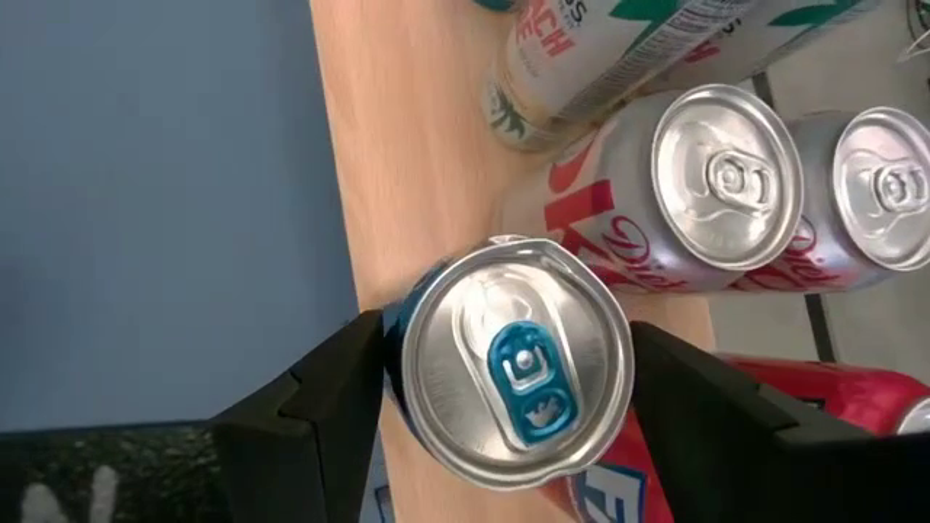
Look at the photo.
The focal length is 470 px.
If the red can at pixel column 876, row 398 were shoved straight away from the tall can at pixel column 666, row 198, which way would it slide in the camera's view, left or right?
Right
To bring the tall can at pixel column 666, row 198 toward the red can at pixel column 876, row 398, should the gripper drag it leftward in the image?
No
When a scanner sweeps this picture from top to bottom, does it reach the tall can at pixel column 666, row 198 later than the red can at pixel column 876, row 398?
No
